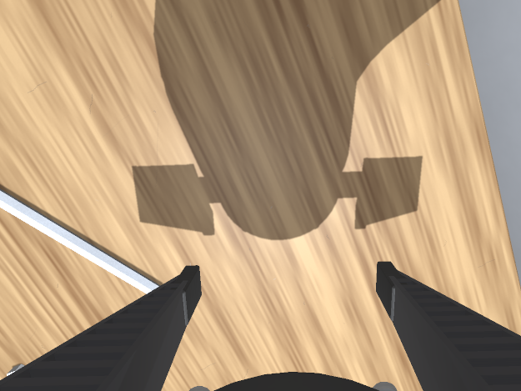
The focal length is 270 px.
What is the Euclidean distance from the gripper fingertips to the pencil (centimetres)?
12.7 centimeters
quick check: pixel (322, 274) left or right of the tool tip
right
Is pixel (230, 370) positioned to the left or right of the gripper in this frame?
left
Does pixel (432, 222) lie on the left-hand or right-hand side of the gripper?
right
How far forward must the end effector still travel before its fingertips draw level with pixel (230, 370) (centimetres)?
4.8 centimeters
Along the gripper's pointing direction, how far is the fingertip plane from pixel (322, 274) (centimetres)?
4.6 centimeters
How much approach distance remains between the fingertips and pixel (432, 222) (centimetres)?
4.6 centimeters
